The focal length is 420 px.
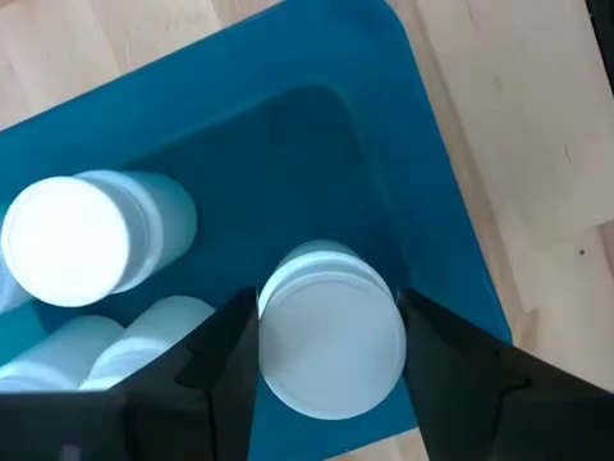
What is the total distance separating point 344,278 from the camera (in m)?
0.10

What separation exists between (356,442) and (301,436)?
2.6 centimetres

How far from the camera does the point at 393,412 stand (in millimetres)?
194

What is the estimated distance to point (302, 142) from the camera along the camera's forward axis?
0.18 m

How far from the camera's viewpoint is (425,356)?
0.279ft

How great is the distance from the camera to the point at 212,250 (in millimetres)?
181

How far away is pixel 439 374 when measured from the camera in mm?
79

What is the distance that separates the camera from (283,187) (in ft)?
0.59

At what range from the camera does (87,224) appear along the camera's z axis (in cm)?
10.7

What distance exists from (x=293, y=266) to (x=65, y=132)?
0.13 meters

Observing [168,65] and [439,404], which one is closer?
[439,404]

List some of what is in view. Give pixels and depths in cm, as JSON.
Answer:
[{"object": "teal basket", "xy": [415, 218], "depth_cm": 18.0}, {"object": "round cap", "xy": [325, 346], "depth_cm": 9.7}]

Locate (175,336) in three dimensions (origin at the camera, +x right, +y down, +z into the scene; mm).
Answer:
(-46, 37, 144)

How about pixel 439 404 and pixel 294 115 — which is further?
pixel 294 115

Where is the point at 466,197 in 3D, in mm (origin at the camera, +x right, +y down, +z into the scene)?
(70, -14, 184)

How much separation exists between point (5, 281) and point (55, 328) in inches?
2.61

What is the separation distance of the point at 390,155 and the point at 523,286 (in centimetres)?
8.6

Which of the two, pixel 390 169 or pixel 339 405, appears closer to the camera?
pixel 339 405
